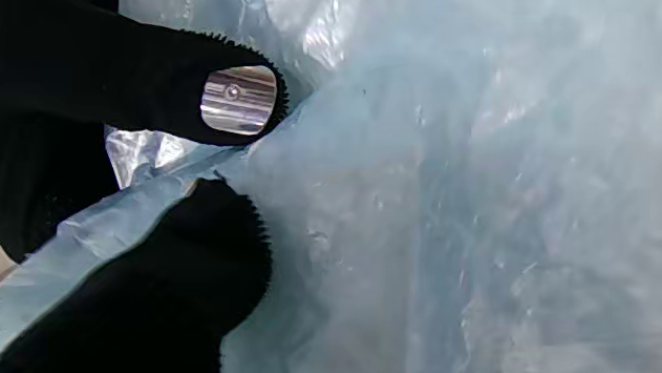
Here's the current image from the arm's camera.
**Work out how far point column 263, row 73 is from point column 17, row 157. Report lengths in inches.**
About 2.3 inches

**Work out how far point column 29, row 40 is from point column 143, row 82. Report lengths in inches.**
About 0.9 inches

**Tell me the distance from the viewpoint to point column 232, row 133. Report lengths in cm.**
About 12.7 centimetres

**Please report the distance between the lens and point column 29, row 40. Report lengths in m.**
About 0.122 metres

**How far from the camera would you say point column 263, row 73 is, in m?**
About 0.127 metres

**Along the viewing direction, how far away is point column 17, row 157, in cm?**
About 13.4 centimetres

